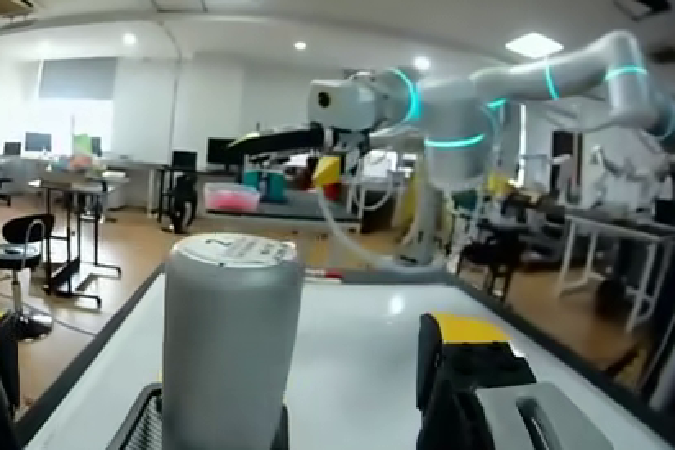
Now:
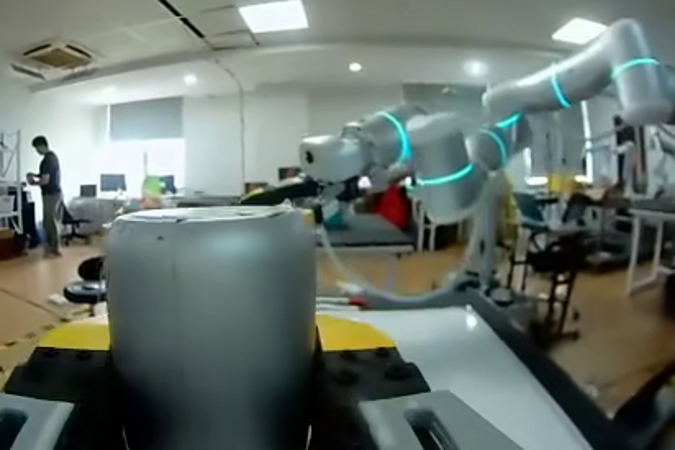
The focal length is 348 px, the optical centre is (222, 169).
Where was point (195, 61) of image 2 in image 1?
[138, 21]
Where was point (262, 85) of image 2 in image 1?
[202, 54]
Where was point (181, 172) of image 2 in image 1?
[107, 136]
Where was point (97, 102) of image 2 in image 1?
[30, 56]
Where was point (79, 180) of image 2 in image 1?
[4, 138]
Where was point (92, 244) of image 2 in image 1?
[13, 205]
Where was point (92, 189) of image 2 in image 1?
[16, 147]
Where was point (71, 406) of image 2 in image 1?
on the gripper
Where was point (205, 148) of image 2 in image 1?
[135, 112]
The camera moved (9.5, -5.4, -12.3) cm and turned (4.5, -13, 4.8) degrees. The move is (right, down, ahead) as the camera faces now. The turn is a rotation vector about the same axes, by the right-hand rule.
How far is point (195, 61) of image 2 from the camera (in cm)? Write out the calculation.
In image 1: (138, 21)
Lens distortion: too large to triangulate
Estimated depth ≈ 422.3 cm
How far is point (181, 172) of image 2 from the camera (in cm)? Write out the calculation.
In image 1: (107, 136)
Lens distortion: small
Corrected for the turn = (107, 136) rotated by (-4.5, 13, -4.8) degrees = (189, 170)
Shift in x = 189 − 181 = 8 px, too small to triangulate
Estimated depth ≈ 511.2 cm
